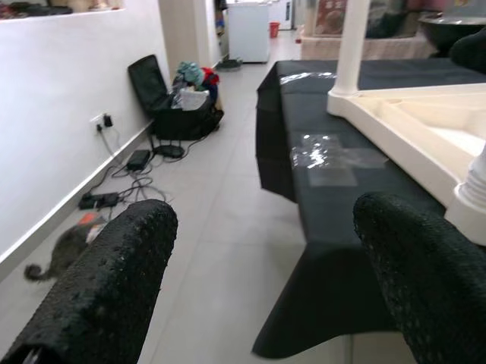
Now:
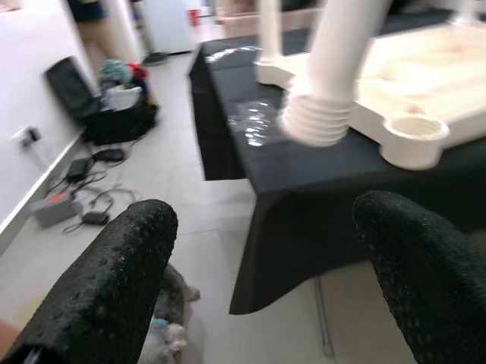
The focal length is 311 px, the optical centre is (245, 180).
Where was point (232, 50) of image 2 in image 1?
[307, 74]
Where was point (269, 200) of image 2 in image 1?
[320, 250]
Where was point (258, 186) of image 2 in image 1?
[310, 233]
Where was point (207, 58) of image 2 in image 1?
[281, 80]
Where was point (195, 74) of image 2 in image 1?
[264, 91]
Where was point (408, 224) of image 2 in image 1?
on the gripper
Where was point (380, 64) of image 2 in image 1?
[469, 117]
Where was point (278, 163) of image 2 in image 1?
[335, 211]
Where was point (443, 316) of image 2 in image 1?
on the gripper
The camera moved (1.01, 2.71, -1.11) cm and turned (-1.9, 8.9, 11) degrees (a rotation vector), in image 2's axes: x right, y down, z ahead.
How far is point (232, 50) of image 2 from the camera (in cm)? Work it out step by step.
Same point in image 1: (307, 74)
Lens distortion: small
Corrected for the turn = (307, 74) rotated by (1.9, -8.9, -11) degrees = (236, 59)
Shift in y = 59 - 50 = 9 px, too small to triangulate
Depth ≈ 82.4 cm
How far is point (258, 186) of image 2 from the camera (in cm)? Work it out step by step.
Same point in image 1: (310, 233)
Lens distortion: small
Corrected for the turn = (310, 233) rotated by (1.9, -8.9, -11) degrees = (269, 213)
Shift in y = 213 - 186 = 27 px
Pixels from centre = 213 - 180 = 33 px
Depth = (focal length × move down - pixels from centre × move ahead) / shift = (311 × 2.71 - 33 × (-1.11)) / 27 = (842.81 - (-36.63)) / 27 = 879.44 / 27 = 32.6 cm
